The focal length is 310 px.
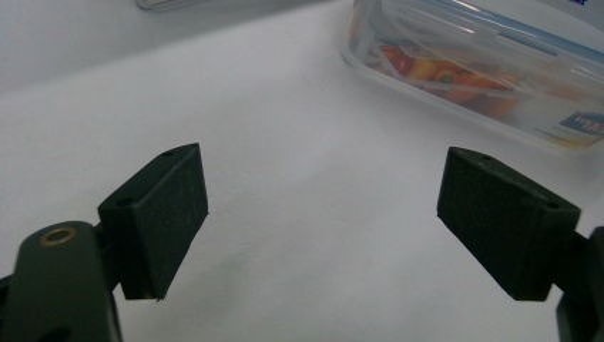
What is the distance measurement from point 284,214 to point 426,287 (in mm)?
81

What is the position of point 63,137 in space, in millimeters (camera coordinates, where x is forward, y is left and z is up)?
(165, 128, 18)

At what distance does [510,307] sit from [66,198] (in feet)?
0.753

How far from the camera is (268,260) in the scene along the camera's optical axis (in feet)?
0.494

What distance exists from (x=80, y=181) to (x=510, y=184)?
7.17 inches

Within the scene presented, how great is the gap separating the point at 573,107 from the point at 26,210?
0.995ft

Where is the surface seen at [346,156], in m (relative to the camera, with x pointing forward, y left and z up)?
(0.185, -0.027, 0.009)

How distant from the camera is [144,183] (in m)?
0.077

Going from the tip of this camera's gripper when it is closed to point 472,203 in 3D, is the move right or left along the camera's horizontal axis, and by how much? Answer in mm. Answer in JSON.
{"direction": "right", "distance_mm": 41}

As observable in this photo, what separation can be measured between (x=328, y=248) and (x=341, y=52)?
145mm

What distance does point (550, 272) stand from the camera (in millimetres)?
75

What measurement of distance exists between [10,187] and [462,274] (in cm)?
23.1

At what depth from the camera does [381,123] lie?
0.658ft

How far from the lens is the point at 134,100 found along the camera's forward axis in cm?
18.2

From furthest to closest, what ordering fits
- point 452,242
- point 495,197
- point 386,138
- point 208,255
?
point 386,138, point 452,242, point 208,255, point 495,197

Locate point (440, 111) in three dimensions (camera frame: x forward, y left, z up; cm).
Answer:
(21.3, -9.6, 4.1)

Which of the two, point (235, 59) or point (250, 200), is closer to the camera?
point (250, 200)

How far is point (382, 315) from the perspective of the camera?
14.6cm

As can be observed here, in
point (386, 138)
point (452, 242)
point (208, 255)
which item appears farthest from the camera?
point (386, 138)

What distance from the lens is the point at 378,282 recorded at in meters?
0.153

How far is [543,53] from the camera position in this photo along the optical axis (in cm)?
17.1

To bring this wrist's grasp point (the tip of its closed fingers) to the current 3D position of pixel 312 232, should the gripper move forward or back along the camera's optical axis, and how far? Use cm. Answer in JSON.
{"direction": "forward", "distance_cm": 4.9}

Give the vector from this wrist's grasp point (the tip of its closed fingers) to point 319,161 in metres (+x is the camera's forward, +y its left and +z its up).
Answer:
(0.069, 0.000, 0.007)

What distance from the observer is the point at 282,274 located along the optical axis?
148 mm

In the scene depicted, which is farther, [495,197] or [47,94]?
[47,94]

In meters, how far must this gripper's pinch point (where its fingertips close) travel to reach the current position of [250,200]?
0.065

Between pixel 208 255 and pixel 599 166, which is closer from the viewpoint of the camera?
pixel 208 255
